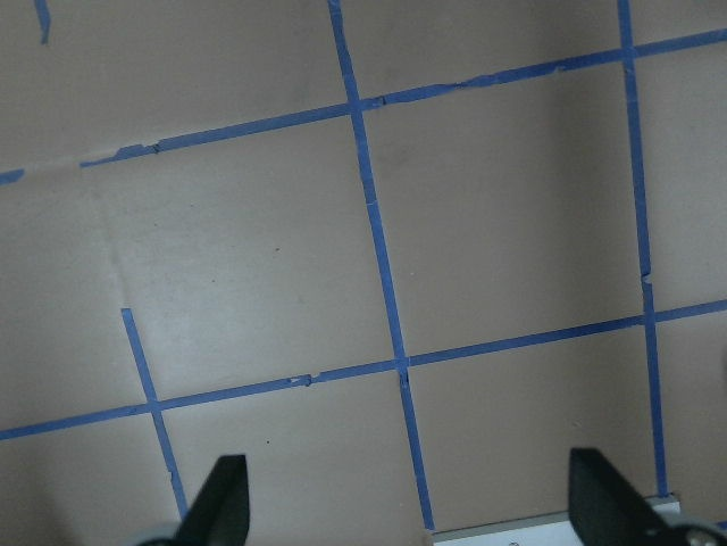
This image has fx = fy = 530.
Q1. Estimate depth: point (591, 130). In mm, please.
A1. 467

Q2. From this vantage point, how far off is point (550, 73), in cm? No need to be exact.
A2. 46

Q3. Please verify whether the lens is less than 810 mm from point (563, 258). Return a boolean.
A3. true

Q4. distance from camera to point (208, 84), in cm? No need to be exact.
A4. 46

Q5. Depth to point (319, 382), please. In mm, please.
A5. 519

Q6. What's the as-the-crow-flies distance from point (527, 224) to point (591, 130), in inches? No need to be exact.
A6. 4

